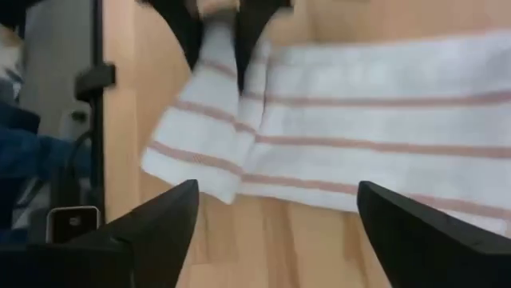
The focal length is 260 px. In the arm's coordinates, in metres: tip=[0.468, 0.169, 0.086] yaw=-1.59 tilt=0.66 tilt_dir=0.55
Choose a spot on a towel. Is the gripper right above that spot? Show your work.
Towel: at (367, 137)
Spot straight below the gripper: (317, 190)
Offset right in the image ~ 0.036 m
Offset up in the image ~ 0.038 m
Image right, in the arm's axes = (cos(yaw), sin(yaw)) = (cos(-1.59), sin(-1.59)) = (-0.019, -1.000)
Image up, in the arm's axes = (-sin(yaw), cos(yaw)) = (1.000, -0.019)
Move = offset right * image right + offset up * image up = 0.036 * (-0.019, -1.000) + 0.038 * (1.000, -0.019) = (0.037, -0.037) m
Target = tip + move = (0.468, 0.169) + (0.037, -0.037) = (0.505, 0.132) m
Length of the move = sqrt(0.037**2 + (-0.037)**2) = 0.052 m
Lined up (within 0.02 m)? 0.052 >= 0.02, so no
